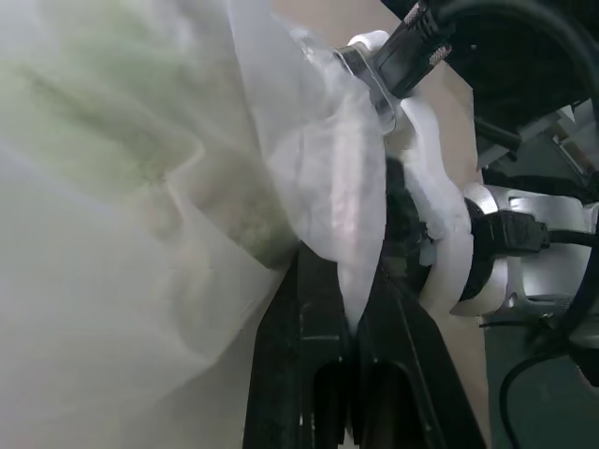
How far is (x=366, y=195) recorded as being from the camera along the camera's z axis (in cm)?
7.0

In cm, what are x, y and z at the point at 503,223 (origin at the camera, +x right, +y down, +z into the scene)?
(7.2, -0.1, 13.0)

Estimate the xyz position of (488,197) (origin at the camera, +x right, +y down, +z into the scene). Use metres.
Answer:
(0.087, -0.013, 0.170)

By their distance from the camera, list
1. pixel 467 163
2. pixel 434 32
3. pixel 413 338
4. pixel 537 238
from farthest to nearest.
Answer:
pixel 467 163 → pixel 537 238 → pixel 434 32 → pixel 413 338

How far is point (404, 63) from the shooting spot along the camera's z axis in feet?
0.359

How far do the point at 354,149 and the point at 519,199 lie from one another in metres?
0.141

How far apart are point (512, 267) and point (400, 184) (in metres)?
0.085

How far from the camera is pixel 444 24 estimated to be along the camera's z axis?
0.099 meters

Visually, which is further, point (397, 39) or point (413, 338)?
point (397, 39)

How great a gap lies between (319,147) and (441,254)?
6.3 centimetres

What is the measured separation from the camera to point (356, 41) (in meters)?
0.105

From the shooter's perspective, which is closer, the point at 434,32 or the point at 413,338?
the point at 413,338

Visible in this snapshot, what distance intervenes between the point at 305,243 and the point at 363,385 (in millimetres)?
27

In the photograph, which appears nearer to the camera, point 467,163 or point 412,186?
point 412,186

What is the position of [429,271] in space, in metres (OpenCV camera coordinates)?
(0.042, 0.015, 0.120)

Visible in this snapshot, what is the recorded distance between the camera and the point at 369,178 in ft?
0.233

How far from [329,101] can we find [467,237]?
66 mm

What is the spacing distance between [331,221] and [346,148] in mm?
16

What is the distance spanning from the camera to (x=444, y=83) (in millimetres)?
469

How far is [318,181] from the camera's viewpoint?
0.073 metres

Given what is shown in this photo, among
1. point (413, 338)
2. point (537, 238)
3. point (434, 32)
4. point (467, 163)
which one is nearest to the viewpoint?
point (413, 338)

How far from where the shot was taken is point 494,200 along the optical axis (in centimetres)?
16.9

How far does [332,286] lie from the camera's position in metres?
0.065
